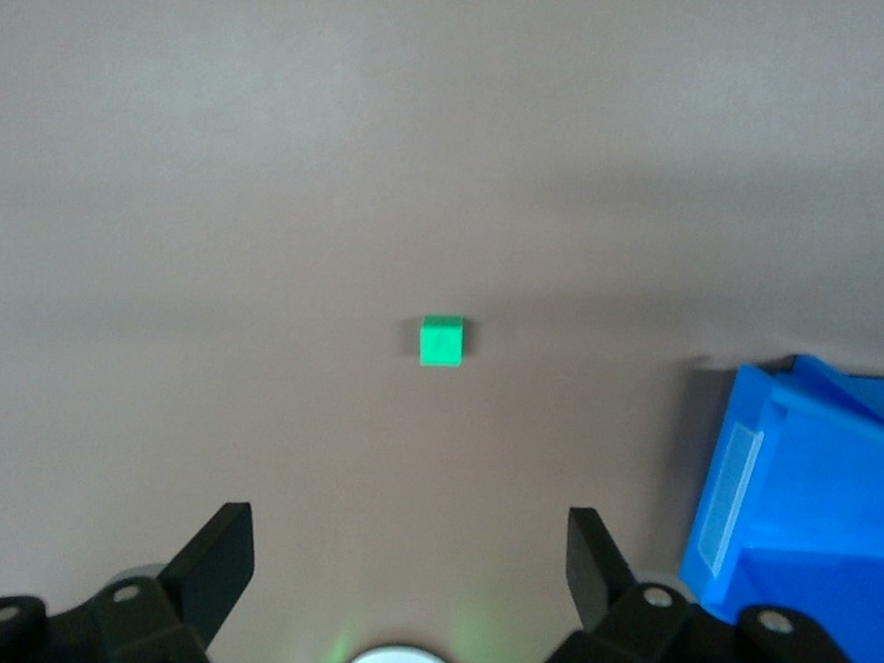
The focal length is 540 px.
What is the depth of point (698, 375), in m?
0.479
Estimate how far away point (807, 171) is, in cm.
41.9
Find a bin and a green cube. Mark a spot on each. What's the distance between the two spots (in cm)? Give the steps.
Bin: pixel (801, 513), depth: about 52.7 cm
Green cube: pixel (439, 341), depth: about 45.2 cm
Difference in the image plane: about 39.7 cm
Depth difference = 52.7 - 45.2 = 7.5 cm
Straight-line distance = sqrt(difference in the image plane^2 + depth difference^2) = sqrt(39.7^2 + 7.5^2) = 40.4 cm
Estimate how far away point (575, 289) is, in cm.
45.7
